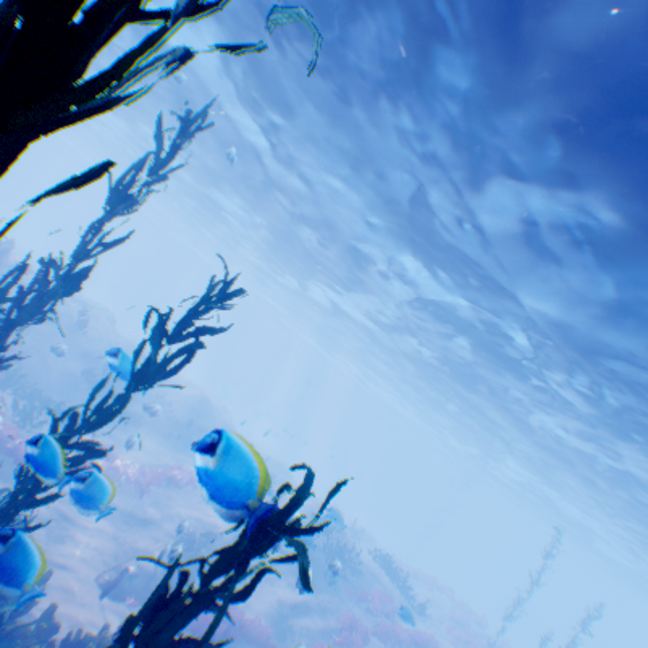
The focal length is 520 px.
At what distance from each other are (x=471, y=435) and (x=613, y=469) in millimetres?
19286

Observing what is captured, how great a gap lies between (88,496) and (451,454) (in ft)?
207

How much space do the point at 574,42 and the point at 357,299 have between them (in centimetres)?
2289

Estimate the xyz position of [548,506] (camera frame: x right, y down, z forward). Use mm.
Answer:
(19809, 15972, 45925)

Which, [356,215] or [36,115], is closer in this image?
[36,115]

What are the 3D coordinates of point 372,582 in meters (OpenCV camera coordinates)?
(2.15, 11.33, 23.24)

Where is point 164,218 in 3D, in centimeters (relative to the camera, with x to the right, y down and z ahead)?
(-2032, -1351, 6561)

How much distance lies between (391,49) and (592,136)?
4226 mm

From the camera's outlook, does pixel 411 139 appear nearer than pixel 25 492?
No

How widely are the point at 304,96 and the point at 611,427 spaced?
16.0m

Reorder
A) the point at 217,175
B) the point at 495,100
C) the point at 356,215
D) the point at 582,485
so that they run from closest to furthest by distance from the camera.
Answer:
the point at 495,100 < the point at 356,215 < the point at 217,175 < the point at 582,485

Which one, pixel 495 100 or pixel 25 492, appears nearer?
pixel 25 492

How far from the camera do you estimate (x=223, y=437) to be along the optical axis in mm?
3499

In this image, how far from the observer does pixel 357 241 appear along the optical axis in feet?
70.0

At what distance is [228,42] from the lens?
47.6 ft

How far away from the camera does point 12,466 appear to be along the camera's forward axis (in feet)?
47.3

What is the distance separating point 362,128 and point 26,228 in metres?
77.5

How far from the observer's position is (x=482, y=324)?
19444 millimetres

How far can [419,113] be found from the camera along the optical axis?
11226 millimetres

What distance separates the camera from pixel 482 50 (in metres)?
8.57

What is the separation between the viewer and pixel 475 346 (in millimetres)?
22259

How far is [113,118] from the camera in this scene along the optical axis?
3458 cm

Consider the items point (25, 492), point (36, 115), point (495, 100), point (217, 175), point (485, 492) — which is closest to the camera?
point (36, 115)
